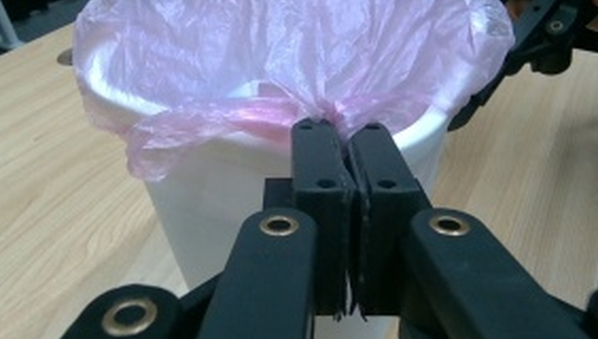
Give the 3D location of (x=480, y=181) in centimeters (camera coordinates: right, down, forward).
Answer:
(13.0, 0.8, 33.0)

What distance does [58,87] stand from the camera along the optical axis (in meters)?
0.45

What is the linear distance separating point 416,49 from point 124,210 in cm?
24.8

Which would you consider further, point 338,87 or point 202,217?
point 202,217

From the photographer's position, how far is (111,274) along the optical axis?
0.28 metres

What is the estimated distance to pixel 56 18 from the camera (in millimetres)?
2192

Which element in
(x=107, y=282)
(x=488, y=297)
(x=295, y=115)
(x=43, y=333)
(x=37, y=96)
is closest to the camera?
(x=488, y=297)

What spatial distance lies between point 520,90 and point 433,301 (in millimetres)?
406

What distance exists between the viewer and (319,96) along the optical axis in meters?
0.13

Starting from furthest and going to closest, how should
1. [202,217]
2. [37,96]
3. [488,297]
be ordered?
[37,96]
[202,217]
[488,297]

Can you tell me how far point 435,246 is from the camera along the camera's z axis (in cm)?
7.0

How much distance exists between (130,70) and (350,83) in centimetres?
6.8

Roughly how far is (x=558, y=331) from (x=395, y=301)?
3.7 cm

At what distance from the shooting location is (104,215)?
31.9 cm

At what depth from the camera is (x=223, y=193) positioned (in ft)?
0.51

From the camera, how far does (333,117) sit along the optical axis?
0.405 feet

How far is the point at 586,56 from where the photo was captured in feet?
1.51

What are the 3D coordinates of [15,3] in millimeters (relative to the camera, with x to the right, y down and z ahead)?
(-1321, -776, 2099)

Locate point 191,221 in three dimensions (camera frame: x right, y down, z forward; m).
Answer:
(-0.040, 0.019, 0.175)

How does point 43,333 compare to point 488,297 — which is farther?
point 43,333

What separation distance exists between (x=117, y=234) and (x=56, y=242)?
0.130 ft

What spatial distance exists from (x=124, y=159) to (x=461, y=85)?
29.3 cm

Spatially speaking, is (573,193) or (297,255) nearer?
(297,255)
